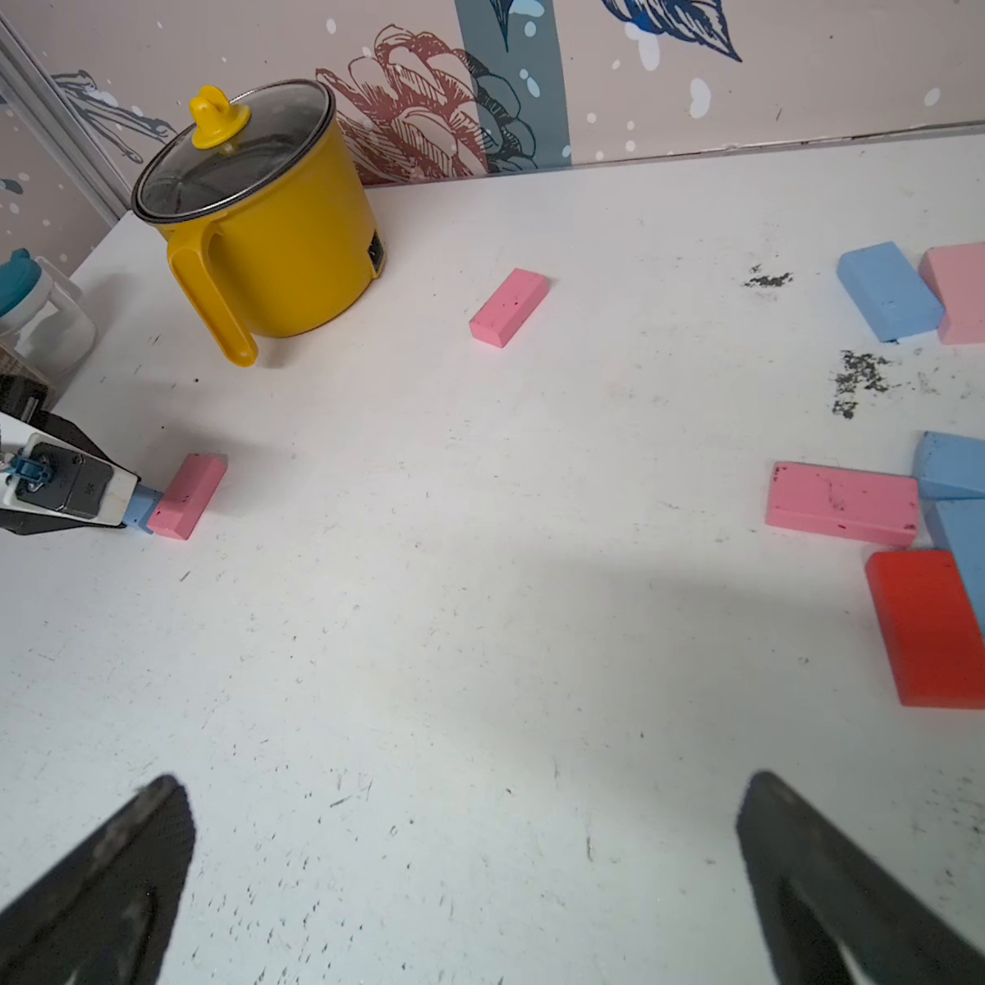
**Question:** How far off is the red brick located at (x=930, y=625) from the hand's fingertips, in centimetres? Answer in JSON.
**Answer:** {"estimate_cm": 23.8}

